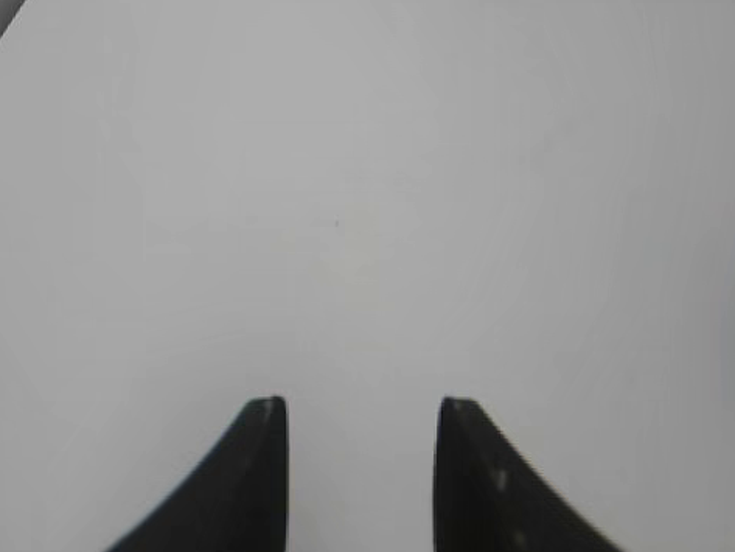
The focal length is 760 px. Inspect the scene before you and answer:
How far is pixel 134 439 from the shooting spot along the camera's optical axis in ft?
1.090

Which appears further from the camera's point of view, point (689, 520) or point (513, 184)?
point (513, 184)

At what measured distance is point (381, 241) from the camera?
0.422 m

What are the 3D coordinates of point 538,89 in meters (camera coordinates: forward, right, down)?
(0.531, 0.119, -0.130)

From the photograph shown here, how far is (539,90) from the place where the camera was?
1.738ft

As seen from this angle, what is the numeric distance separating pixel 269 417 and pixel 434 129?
404 mm

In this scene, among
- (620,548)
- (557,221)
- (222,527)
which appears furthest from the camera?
(557,221)

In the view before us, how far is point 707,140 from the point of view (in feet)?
1.657

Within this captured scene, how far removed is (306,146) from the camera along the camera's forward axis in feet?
1.548

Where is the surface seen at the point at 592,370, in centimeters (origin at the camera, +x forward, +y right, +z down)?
(37.4, 10.9, 4.6)

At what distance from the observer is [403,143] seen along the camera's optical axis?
0.480 meters

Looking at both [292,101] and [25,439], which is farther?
[292,101]

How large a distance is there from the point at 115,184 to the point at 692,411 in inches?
12.85

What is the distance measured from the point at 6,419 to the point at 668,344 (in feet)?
1.031

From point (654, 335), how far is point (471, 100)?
0.208 m

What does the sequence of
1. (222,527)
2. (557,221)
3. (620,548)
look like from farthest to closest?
(557,221) > (620,548) > (222,527)

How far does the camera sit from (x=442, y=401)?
1.169ft

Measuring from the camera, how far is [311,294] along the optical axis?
1.289ft

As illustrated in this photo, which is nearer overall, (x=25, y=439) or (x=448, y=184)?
(x=25, y=439)

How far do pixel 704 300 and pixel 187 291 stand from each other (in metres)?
0.271

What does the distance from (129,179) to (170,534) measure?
0.388 meters

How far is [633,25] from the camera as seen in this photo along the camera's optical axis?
23.52 inches

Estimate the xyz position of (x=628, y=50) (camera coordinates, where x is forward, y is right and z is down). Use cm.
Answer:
(57.2, 19.4, -16.8)
